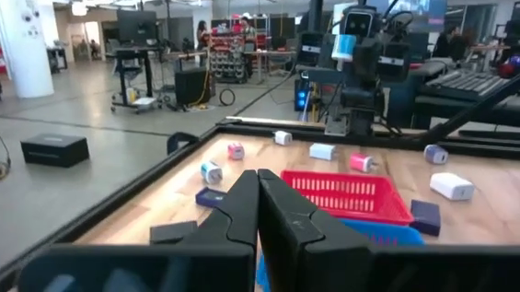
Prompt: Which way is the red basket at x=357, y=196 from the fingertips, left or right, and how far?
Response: My estimate is 17.7 centimetres to the right.

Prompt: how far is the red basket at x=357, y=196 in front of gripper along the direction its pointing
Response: Approximately 28.1 centimetres.

